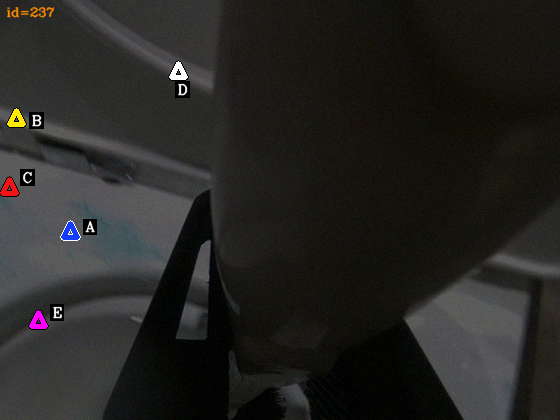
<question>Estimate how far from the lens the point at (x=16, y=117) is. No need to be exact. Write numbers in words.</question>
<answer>Twenty-four centimetres</answer>
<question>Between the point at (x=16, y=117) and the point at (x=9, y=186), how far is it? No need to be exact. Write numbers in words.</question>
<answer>Five centimetres</answer>
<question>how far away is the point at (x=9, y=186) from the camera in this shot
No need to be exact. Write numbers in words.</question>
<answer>Twenty-seven centimetres</answer>
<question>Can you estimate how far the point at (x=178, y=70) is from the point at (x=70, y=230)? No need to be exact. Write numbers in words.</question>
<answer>Fourteen centimetres</answer>
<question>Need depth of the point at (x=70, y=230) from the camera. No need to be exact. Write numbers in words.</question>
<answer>Twenty-six centimetres</answer>
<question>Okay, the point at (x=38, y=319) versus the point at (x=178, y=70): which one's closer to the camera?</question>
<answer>The point at (x=178, y=70)</answer>
